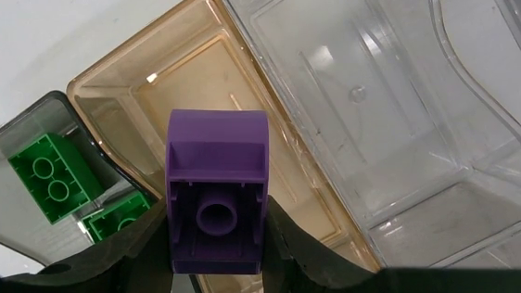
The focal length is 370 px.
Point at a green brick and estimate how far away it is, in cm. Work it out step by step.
Location: (52, 169)
Edges: (29, 193), (82, 158)
Size in the image = √((82 − 29)² + (193 − 158)²) = 64 px
Real size ≈ 3.6 cm
Distance from the camera = focal length × real size / size in the image = 370 × 3.6 / 64 = 20.8 cm
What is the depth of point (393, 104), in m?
0.213
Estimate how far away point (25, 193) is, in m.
0.215
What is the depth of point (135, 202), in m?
0.211
